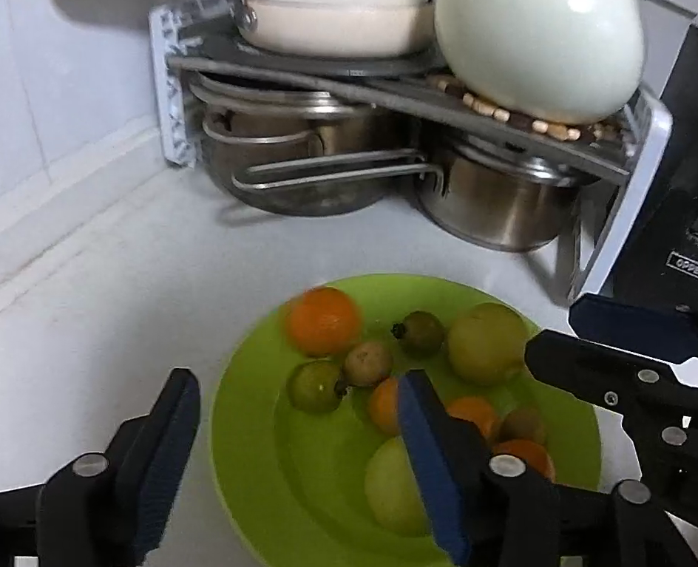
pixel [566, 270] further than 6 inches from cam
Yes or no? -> Yes.
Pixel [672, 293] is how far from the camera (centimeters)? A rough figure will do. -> 29 centimeters.
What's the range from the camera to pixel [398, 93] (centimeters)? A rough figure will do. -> 29 centimeters.
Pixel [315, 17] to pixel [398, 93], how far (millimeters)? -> 85 millimeters.
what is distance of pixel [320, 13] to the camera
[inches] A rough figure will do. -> 11 inches.
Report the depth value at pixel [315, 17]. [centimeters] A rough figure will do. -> 29 centimeters.
